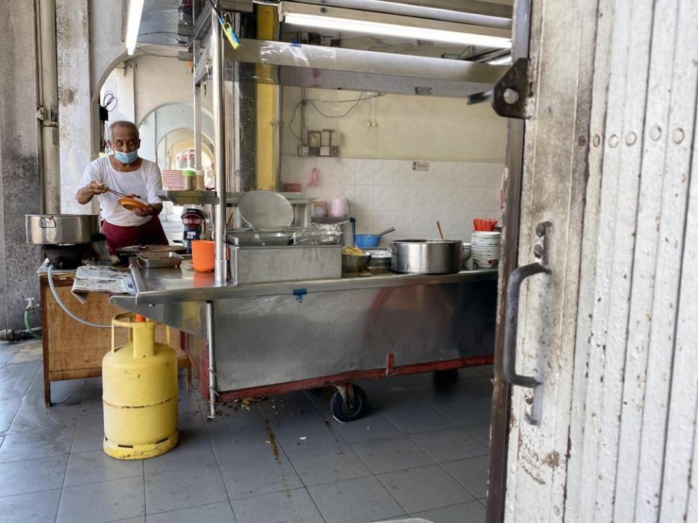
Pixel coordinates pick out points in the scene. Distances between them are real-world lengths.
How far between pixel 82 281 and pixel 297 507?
1506 mm

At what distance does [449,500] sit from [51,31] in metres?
5.15

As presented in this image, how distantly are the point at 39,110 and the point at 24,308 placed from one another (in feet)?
5.92

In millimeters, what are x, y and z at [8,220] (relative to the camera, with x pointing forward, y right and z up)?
(4986, -3062, 372)

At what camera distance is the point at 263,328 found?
9.34ft

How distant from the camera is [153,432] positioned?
286 centimetres

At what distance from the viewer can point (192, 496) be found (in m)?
2.51

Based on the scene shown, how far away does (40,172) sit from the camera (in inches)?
200

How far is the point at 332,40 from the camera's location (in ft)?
19.9

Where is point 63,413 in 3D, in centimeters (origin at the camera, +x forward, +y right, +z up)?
(342, -176, -94)

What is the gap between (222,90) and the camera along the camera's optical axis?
9.06ft

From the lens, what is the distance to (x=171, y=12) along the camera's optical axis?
10.3ft

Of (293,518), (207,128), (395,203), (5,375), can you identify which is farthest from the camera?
(207,128)

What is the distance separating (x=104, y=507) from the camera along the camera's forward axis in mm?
2415

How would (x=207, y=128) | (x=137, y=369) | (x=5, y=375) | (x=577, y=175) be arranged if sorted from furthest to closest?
1. (x=207, y=128)
2. (x=5, y=375)
3. (x=137, y=369)
4. (x=577, y=175)

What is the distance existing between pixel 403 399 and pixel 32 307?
3572 mm

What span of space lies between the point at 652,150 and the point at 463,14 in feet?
8.80

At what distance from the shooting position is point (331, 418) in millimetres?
3391

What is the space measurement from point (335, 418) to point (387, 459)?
54 centimetres

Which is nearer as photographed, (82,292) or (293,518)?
(293,518)

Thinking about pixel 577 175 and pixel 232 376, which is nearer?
pixel 577 175

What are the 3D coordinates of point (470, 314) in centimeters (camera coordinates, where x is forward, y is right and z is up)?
(336, 73, -32)

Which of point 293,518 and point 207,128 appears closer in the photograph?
point 293,518
